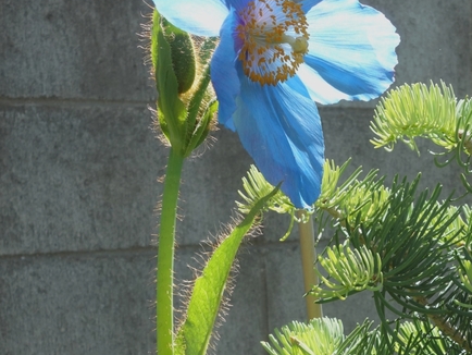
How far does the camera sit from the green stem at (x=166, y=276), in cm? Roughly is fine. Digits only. 33
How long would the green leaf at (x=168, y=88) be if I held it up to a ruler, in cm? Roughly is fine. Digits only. 4
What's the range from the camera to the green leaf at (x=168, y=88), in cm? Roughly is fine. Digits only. 33
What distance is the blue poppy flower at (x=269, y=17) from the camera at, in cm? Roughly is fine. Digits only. 36
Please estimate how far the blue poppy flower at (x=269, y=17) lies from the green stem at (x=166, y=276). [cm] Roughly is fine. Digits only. 8
